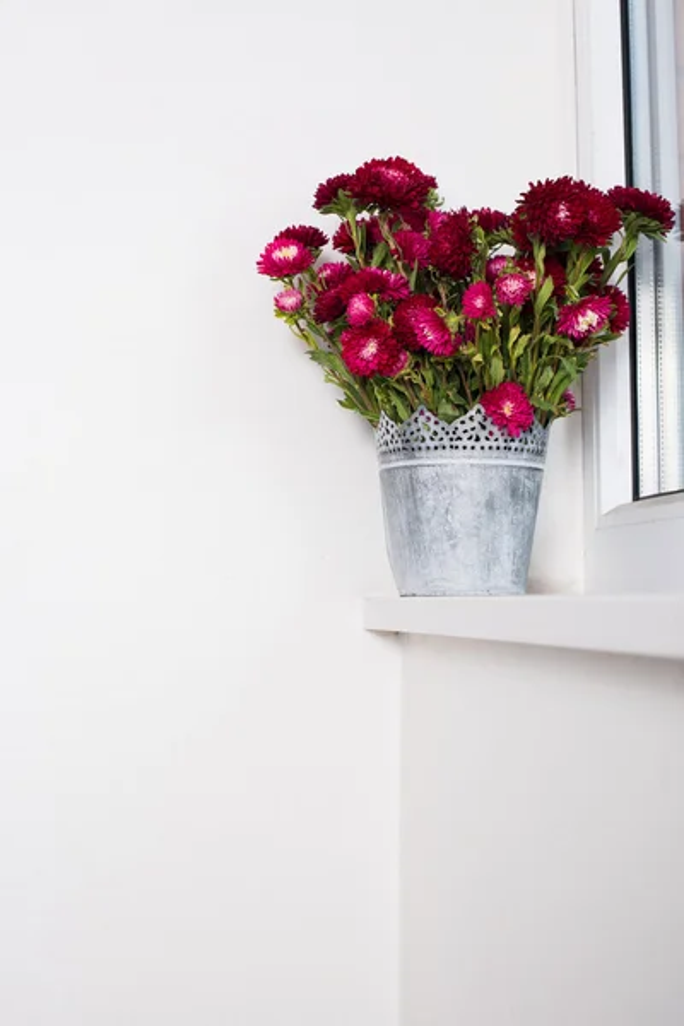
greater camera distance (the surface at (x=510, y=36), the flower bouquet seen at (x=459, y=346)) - The surface at (x=510, y=36)
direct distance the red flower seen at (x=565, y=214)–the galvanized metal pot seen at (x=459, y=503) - 23 centimeters
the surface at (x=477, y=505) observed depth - 130 centimeters
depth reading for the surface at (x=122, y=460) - 140 centimeters
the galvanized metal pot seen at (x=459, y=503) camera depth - 130 centimeters
